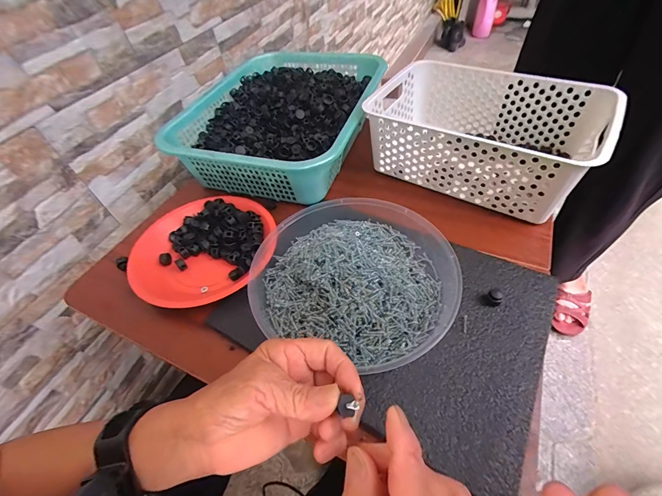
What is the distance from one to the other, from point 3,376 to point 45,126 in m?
0.378

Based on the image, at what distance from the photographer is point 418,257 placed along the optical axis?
0.402 metres

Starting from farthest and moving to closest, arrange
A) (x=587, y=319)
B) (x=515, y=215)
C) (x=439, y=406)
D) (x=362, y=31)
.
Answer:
1. (x=362, y=31)
2. (x=587, y=319)
3. (x=515, y=215)
4. (x=439, y=406)

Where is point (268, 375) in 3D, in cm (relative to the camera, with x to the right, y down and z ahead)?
(-4.3, 8.7, 21.3)

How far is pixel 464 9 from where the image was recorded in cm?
222.0

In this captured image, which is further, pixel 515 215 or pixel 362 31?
pixel 362 31

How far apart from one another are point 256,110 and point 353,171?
218mm

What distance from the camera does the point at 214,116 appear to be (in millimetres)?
568

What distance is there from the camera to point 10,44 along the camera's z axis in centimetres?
37.7

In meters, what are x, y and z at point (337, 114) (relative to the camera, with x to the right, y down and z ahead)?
(0.011, -0.218, 0.515)

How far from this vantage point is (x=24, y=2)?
370 millimetres

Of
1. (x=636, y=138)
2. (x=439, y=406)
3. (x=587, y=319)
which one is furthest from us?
(x=587, y=319)

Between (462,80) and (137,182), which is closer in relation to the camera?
(462,80)

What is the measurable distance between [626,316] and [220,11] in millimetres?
1274

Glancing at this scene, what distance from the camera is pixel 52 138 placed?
44.8cm

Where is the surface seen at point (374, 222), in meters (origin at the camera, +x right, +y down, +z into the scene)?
(0.061, -0.035, 0.439)

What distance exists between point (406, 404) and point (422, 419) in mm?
18

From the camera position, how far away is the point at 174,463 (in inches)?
8.21

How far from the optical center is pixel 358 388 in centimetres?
20.8

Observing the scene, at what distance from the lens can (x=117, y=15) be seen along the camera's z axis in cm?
48.5

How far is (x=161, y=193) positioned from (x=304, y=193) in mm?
351

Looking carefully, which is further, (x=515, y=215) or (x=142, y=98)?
(x=142, y=98)

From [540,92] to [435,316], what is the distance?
0.397 meters
